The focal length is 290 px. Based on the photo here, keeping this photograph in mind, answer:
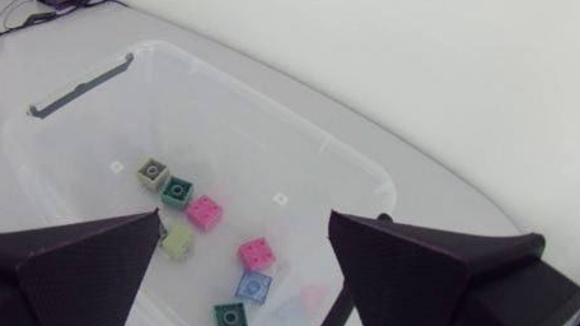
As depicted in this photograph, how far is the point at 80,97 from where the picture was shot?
0.216 metres

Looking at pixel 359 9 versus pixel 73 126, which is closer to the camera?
pixel 73 126

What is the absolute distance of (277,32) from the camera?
0.537 m

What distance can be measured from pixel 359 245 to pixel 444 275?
0.038 meters

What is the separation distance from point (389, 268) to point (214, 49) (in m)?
0.618

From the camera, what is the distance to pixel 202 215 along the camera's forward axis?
0.319m

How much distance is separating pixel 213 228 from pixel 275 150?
14.6 cm

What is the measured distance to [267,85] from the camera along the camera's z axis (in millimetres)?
544

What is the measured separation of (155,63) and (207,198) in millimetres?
168

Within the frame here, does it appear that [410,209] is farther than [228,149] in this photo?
Yes

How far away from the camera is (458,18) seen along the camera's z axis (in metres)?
0.366

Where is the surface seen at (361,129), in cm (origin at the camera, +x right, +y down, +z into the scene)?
(13.6, -6.2, 53.3)

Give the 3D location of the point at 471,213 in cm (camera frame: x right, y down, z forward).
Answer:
(35.2, 10.0, 47.4)

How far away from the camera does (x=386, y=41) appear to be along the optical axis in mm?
455

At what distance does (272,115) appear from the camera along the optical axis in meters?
0.239

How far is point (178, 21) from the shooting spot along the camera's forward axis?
2.043ft

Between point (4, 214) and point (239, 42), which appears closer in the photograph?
point (4, 214)
